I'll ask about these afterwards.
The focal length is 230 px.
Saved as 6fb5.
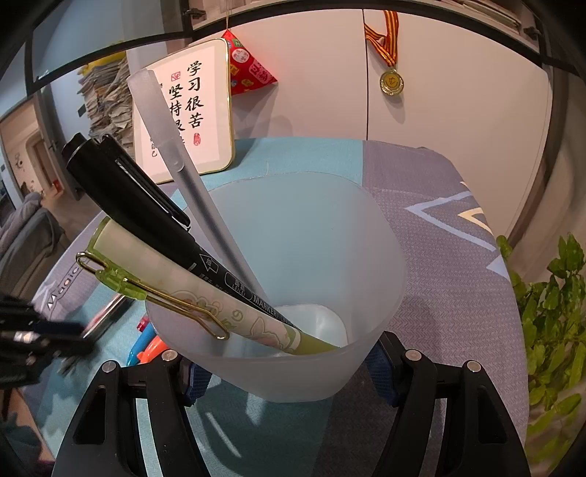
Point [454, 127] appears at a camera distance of 383 mm.
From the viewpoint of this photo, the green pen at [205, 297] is 60 mm away.
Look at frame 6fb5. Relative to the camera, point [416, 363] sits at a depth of 68 mm.
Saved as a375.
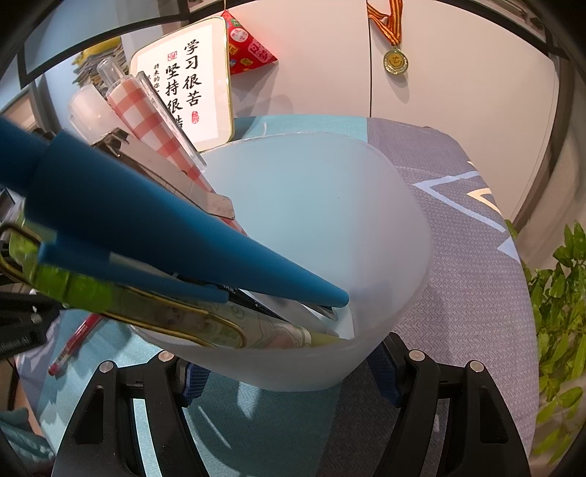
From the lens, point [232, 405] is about 95 mm away.
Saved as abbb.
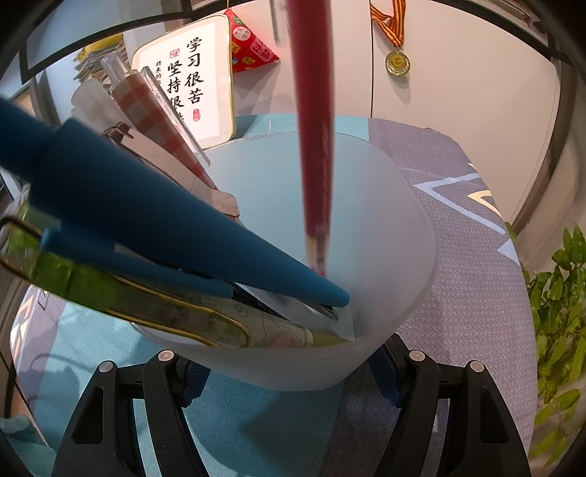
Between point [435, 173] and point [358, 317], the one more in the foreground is point [358, 317].
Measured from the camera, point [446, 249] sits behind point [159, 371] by 82 mm.
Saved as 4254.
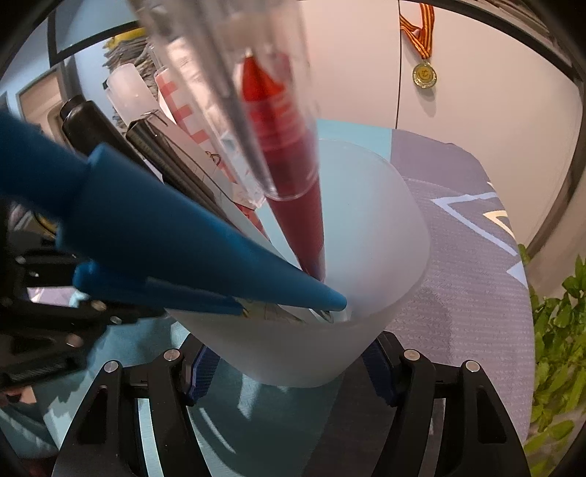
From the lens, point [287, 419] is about 91 mm away.
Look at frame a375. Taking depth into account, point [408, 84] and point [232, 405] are 614 mm apart.
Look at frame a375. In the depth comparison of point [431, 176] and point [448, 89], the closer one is point [431, 176].
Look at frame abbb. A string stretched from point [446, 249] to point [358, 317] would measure 95 mm.
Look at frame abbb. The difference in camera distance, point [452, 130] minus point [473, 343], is 298 mm.
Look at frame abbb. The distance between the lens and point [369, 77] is 391 mm.
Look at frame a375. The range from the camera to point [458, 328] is 105 mm.
